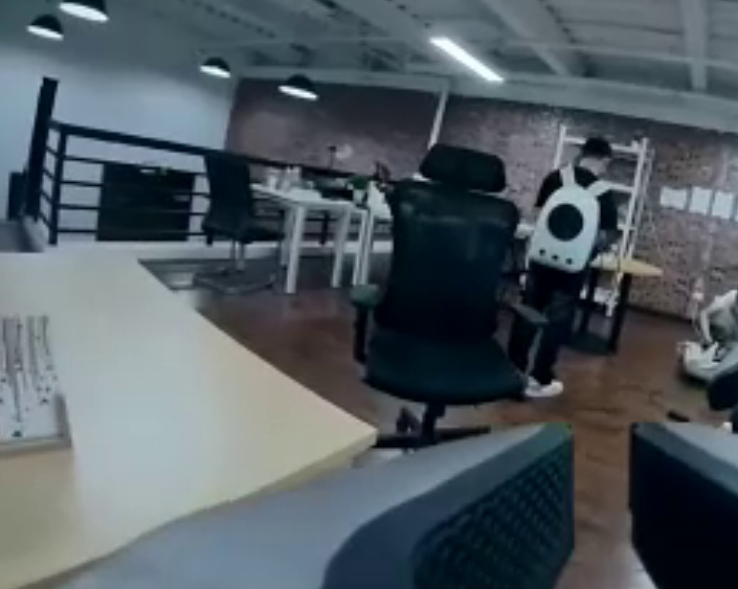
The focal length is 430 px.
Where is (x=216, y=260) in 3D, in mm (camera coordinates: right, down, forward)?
(-1375, -279, 4249)

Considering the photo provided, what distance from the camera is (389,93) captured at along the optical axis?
477.0cm

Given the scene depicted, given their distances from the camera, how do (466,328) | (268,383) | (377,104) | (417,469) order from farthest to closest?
(377,104)
(466,328)
(268,383)
(417,469)

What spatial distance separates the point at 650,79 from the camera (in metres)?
3.381

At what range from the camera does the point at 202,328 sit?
946mm

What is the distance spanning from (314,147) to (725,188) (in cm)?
459.9

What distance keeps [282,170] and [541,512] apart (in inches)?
152.70

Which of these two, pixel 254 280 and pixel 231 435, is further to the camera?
pixel 254 280

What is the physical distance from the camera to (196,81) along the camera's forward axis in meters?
5.054

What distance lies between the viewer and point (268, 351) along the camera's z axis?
2.701 meters

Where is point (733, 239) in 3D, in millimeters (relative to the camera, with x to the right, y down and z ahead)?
(3438, -418, 3163)

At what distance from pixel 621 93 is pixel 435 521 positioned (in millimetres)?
4793

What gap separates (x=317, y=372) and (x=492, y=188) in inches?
55.55

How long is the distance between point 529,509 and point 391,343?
1554 millimetres

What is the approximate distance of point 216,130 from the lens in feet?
17.967

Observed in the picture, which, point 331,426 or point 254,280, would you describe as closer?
point 331,426

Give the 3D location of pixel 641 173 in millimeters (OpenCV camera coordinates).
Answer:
(2631, -1176, 3609)

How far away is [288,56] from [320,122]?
949 millimetres

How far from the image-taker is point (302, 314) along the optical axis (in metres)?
3.304

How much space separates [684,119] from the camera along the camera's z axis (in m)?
3.269

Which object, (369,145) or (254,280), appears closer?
(254,280)

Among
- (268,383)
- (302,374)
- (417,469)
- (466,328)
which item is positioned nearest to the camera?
(417,469)

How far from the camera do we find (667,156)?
3455 millimetres
